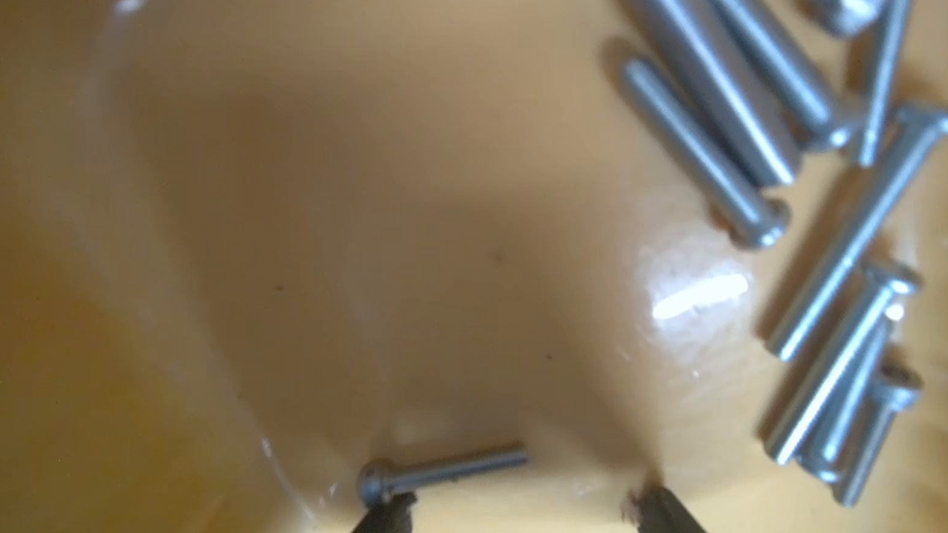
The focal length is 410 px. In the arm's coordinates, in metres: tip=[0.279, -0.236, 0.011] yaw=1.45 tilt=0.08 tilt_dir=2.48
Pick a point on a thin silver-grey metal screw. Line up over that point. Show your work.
Thin silver-grey metal screw: at (891, 281)
Going straight down, the gripper lands at: (524, 495)
Gap right in the image ≈ 0.062 m
Gap up in the image ≈ 0.054 m
Image right, in the arm's axes = (cos(yaw), sin(yaw)) = (cos(1.45), sin(1.45)) = (0.121, 0.993)
Image up, in the arm's axes = (-sin(yaw), cos(yaw)) = (-0.993, 0.121)
Move = gap right * image right + gap up * image up = 0.062 * (0.121, 0.993) + 0.054 * (-0.993, 0.121) = (-0.046, 0.068) m
Target = tip + move = (0.279, -0.236) + (-0.046, 0.068) = (0.233, -0.168) m
Distance to move = sqrt((-0.046)^2 + 0.068^2) = 0.082 m
Lined up before the move (within 0.02 m)? 0.082 >= 0.02, so no
